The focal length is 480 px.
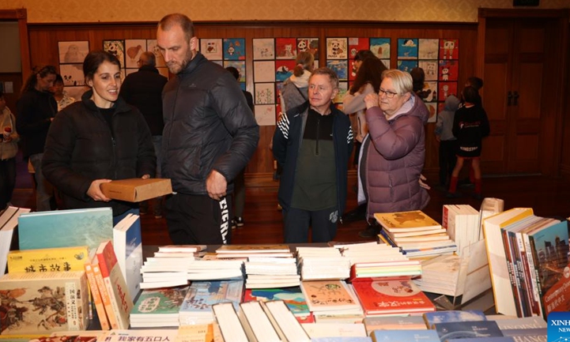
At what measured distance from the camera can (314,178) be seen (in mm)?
2961

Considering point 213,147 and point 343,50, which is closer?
point 213,147

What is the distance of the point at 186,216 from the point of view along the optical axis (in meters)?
2.47

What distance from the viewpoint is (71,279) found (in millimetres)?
1447

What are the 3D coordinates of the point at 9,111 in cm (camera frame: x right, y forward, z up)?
(-302, 522, 65)

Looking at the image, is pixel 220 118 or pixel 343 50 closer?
pixel 220 118

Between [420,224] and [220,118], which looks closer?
[420,224]

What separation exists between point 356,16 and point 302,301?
6.09m

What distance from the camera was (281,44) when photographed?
6.89m

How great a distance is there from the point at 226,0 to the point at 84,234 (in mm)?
5734

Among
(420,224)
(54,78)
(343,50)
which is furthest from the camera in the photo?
(343,50)

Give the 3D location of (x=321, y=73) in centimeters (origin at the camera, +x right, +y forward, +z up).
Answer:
(22, 290, 59)

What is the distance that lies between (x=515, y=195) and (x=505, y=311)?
5.31 meters

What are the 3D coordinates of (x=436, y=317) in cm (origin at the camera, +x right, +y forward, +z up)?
(45, 142, -43)

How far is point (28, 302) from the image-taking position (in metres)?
1.45

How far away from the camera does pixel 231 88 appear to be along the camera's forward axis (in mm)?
2394

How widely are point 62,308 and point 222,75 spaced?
53.6 inches

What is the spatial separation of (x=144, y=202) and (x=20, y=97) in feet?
5.70

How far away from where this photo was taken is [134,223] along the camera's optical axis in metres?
1.72

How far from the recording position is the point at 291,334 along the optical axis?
1.23m

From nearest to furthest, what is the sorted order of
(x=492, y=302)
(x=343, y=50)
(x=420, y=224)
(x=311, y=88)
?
(x=492, y=302), (x=420, y=224), (x=311, y=88), (x=343, y=50)

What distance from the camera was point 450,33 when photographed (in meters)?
7.18

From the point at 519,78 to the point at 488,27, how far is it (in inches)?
37.6
